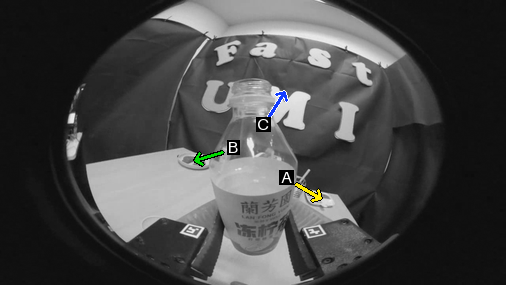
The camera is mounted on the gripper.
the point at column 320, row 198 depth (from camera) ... 52.9 cm.
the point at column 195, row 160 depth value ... 69.1 cm.
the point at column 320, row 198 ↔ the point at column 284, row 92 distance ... 75.1 cm.
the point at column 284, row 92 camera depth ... 75.9 cm.
